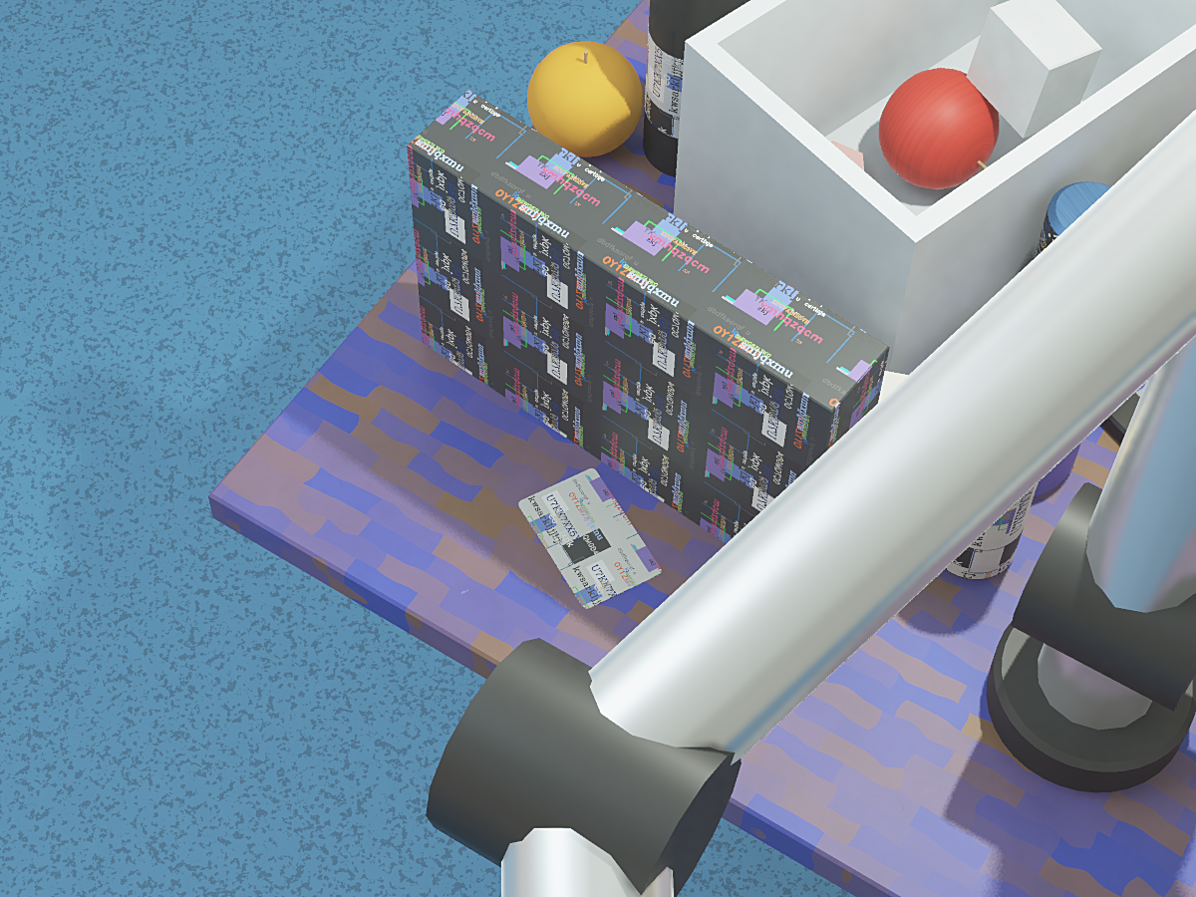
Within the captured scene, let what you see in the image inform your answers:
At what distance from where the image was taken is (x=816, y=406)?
48.69 inches

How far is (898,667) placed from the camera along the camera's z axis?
4.482 feet

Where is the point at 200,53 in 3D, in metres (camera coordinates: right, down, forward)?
(-0.482, -0.480, 2.822)

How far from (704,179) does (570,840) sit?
671 millimetres

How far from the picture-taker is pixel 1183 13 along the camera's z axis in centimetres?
147.7

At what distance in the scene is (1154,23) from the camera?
150.5 cm

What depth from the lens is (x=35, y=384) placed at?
2550 millimetres

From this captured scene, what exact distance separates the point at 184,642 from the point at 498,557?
104.8cm

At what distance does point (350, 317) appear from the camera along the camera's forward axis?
260.7 centimetres

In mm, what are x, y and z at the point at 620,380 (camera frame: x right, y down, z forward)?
(13, -40, 1355)

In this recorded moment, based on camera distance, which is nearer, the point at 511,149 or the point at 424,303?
the point at 511,149

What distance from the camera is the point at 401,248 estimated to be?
266.2 cm

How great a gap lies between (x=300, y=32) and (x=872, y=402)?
170.7cm

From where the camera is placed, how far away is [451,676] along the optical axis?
2.361 m

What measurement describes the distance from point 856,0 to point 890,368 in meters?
0.245

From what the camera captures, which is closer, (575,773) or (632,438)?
(575,773)

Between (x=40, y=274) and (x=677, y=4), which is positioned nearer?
(x=677, y=4)
